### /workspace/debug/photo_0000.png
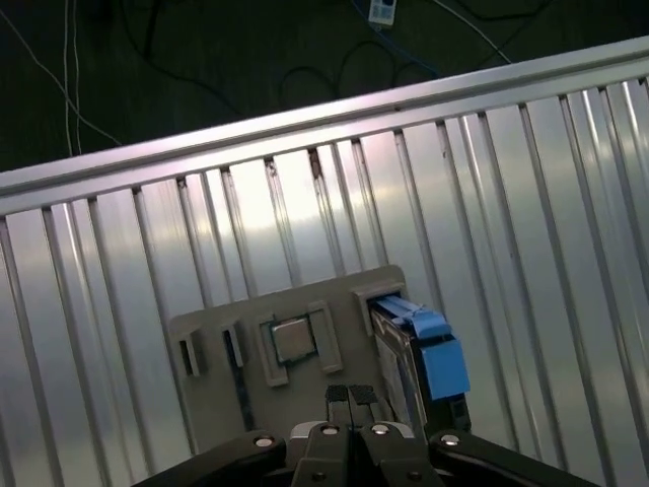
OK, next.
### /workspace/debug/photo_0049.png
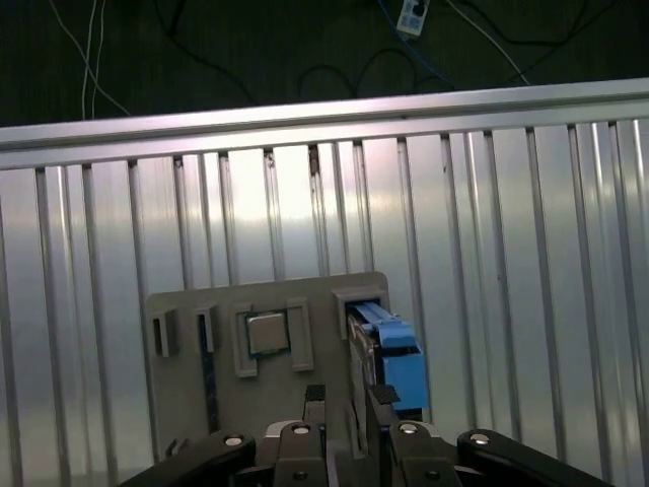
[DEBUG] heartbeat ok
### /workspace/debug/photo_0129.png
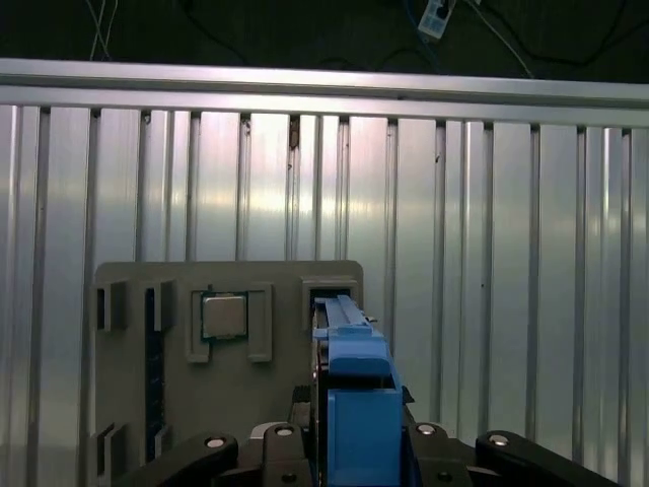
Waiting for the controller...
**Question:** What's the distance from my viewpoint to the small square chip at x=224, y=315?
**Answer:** 30.2 cm

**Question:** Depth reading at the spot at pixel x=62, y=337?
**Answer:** 31.6 cm

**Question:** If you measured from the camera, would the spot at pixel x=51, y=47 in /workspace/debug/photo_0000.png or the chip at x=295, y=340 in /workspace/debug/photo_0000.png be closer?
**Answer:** the chip at x=295, y=340 in /workspace/debug/photo_0000.png

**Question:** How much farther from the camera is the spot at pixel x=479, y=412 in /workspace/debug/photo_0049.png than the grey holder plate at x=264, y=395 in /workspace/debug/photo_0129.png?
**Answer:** 4.7 cm

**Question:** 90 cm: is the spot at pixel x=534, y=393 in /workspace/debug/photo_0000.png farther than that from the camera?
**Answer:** nope

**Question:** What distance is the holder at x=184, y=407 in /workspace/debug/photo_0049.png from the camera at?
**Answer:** 34.1 cm

